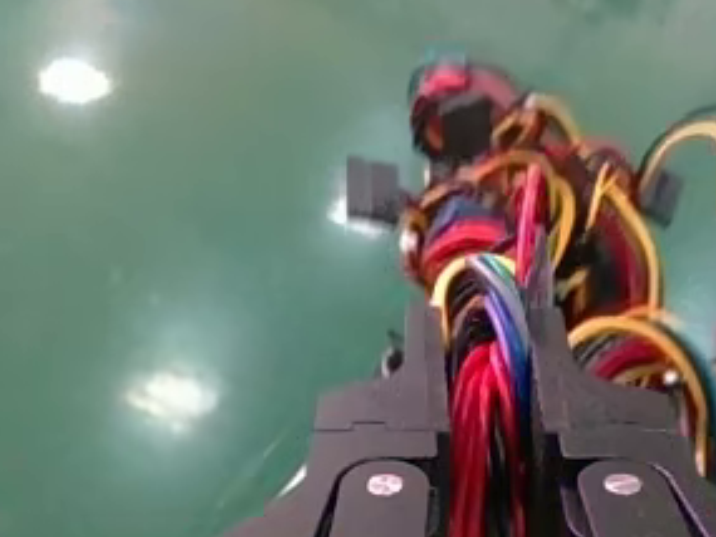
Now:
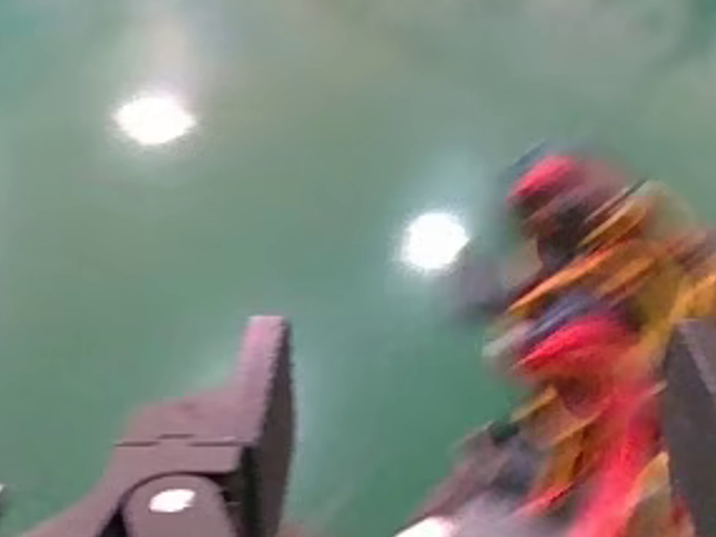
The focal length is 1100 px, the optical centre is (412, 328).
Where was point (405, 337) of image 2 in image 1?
[334, 293]
